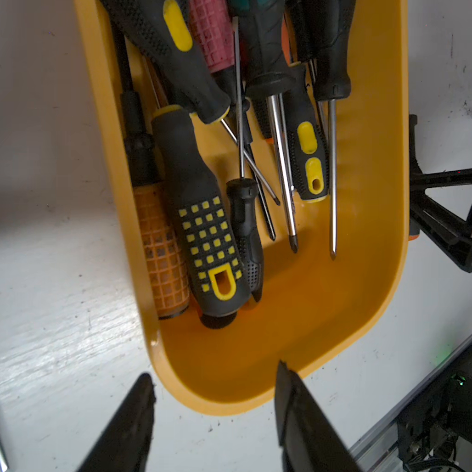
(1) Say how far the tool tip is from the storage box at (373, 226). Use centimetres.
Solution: 14.2 centimetres
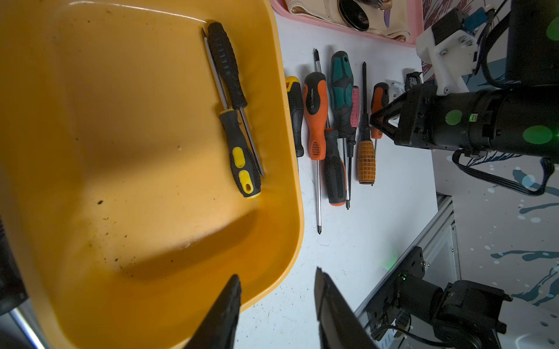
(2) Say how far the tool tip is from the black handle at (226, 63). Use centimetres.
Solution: 17.3 centimetres
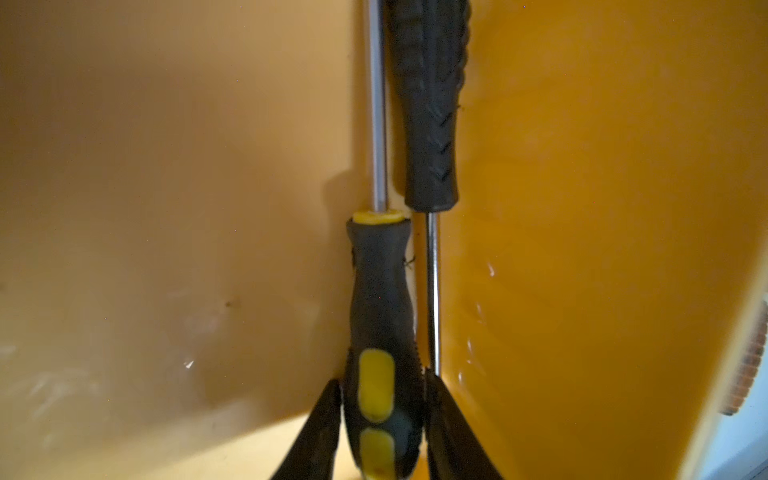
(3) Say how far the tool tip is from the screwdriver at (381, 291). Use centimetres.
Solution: 4.4 centimetres
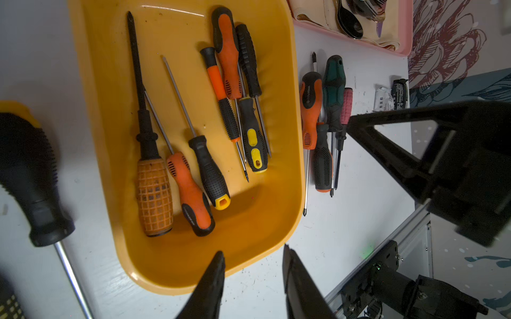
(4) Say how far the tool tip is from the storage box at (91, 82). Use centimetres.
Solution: 12.9 centimetres
